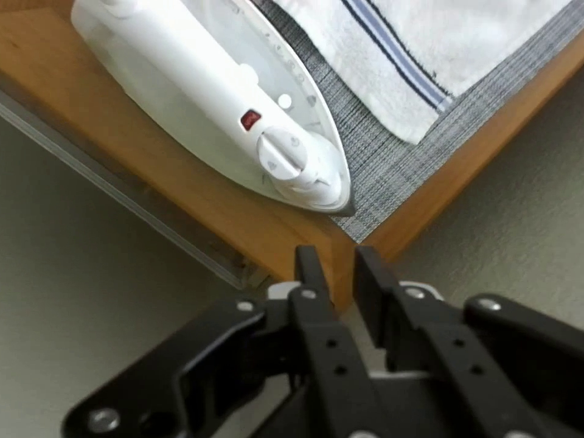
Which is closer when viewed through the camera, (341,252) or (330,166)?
(330,166)

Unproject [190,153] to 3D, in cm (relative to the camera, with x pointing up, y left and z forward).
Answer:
(5.6, 8.7, 37.5)

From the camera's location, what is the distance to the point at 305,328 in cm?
10.4

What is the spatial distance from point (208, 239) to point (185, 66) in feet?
2.655

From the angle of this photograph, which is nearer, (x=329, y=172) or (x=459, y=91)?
(x=329, y=172)

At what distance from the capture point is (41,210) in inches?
26.80

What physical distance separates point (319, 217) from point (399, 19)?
0.171m

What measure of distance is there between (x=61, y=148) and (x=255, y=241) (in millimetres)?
691

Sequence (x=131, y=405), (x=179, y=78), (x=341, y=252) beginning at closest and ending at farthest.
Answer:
1. (x=131, y=405)
2. (x=179, y=78)
3. (x=341, y=252)

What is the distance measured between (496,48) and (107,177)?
0.806 metres

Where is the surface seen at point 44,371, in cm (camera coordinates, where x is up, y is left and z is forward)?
(-16.2, 26.3, 45.5)

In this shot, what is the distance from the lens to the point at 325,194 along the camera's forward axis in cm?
33.2

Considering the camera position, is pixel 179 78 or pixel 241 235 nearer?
pixel 179 78

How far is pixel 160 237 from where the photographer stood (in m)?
0.905

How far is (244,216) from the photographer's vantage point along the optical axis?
1.294 feet

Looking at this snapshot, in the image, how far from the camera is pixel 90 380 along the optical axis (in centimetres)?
49.0

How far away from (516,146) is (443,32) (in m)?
0.195

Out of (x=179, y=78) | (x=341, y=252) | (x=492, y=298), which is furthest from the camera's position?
(x=341, y=252)

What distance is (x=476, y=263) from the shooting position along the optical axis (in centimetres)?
46.5

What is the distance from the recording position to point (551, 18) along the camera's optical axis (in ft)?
1.216

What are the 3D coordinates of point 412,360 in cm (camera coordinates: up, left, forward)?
(-3.6, -3.0, 11.5)

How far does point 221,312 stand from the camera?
4.61 inches

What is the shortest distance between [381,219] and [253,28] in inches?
7.72
